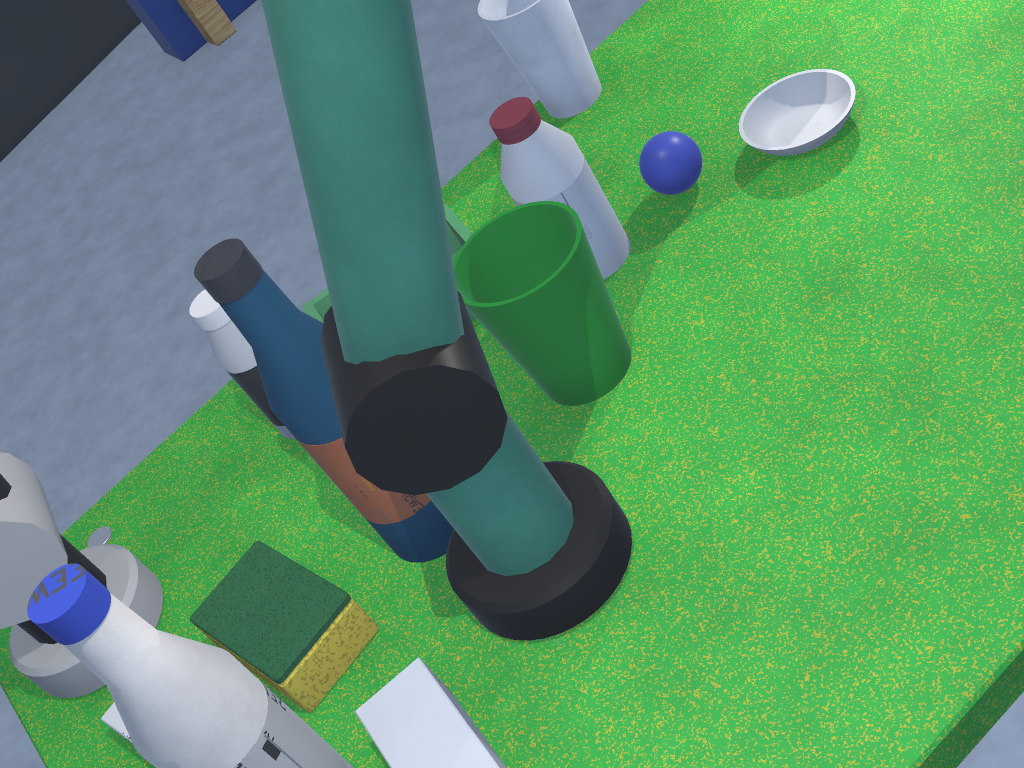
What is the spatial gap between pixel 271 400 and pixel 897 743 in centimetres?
36.5

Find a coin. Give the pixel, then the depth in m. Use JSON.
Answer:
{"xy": [100, 536], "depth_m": 1.013}

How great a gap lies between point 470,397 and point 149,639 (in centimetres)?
17.9

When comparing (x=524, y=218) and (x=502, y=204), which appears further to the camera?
(x=502, y=204)

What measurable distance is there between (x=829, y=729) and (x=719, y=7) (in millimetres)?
640

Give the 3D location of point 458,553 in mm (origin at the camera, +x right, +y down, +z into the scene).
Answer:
(-30, 94, 791)

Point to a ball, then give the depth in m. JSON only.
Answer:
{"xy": [670, 163], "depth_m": 0.945}

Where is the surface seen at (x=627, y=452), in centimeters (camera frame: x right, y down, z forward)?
(6.8, 4.0, 83.4)

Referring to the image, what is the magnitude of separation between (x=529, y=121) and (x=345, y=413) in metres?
0.297

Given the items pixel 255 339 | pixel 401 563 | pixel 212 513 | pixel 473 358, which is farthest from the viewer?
pixel 212 513

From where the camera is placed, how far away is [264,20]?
140.10 inches

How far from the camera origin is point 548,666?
756mm

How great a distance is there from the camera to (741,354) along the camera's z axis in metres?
0.845

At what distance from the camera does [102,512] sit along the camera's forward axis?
3.396ft

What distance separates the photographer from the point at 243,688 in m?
0.652

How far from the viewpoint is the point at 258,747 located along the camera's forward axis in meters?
0.656

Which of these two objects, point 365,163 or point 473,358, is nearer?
point 365,163

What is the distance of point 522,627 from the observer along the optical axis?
759mm

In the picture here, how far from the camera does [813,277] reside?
0.861 metres
